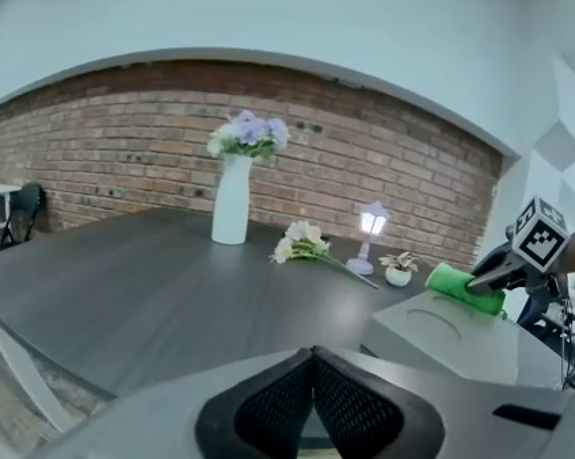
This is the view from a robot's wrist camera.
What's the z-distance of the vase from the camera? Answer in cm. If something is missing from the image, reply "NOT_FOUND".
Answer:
~53.2 centimeters
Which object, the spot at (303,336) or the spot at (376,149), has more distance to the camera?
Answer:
the spot at (376,149)
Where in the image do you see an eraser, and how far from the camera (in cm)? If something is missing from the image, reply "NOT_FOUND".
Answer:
NOT_FOUND
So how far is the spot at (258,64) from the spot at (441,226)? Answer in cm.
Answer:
~115.0 centimeters
